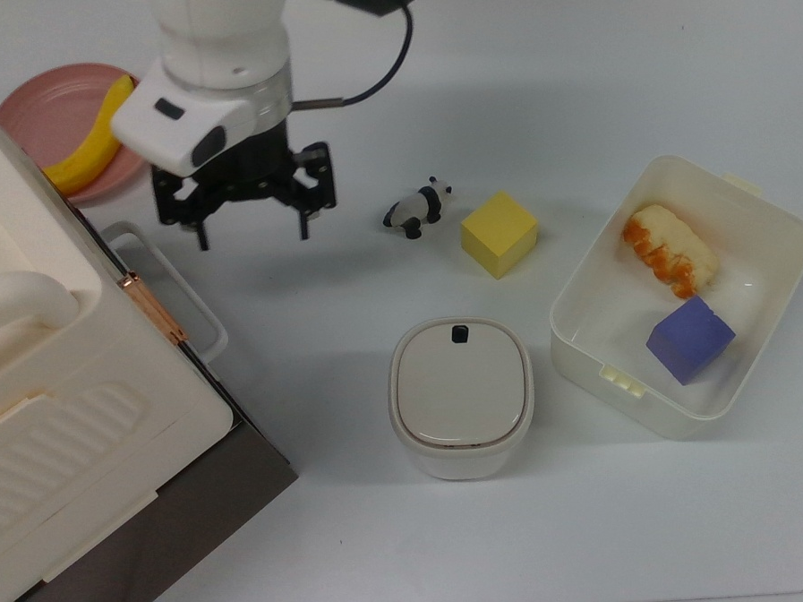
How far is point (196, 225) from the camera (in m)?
0.69
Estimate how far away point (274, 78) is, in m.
0.55
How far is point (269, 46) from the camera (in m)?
0.53
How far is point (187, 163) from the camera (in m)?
0.53
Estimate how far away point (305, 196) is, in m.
0.71
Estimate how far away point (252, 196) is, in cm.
67.7
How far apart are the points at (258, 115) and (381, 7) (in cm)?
11.6
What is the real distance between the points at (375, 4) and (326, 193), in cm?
18.8
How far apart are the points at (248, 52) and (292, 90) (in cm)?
7.1
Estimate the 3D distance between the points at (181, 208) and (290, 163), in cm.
10.6
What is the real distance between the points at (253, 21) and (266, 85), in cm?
5.6
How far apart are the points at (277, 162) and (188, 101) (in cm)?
10.0
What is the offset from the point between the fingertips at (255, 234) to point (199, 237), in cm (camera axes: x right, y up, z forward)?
-4.2, -0.5, -2.6
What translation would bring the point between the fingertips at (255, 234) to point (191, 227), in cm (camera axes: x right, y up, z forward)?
-4.3, 0.3, -4.1
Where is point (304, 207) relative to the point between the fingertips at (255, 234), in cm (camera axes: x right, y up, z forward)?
5.4, 2.2, -3.3
